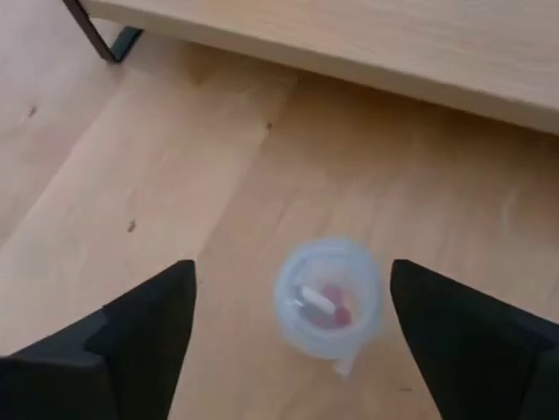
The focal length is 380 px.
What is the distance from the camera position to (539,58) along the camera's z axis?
5.91 inches

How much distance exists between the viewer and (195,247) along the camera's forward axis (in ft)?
0.581

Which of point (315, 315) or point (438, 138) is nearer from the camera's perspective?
point (315, 315)

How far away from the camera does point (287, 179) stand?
0.188m

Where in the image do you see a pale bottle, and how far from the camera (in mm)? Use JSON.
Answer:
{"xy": [327, 308], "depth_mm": 160}

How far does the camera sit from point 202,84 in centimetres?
21.3

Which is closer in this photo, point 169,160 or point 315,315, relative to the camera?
point 315,315

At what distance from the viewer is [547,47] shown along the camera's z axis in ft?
0.498

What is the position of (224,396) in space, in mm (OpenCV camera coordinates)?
(-23, 77, 153)

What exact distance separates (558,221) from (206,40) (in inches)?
6.96

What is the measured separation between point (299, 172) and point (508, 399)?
0.450 ft

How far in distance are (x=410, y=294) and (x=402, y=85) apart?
0.306 feet

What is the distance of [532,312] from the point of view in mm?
159

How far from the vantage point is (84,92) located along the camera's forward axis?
0.216 m

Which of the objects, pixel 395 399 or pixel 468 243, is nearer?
pixel 395 399

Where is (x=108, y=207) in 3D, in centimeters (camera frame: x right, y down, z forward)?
(-8.7, -0.2, 18.8)

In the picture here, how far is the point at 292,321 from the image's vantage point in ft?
0.526

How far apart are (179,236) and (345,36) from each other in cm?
11.6
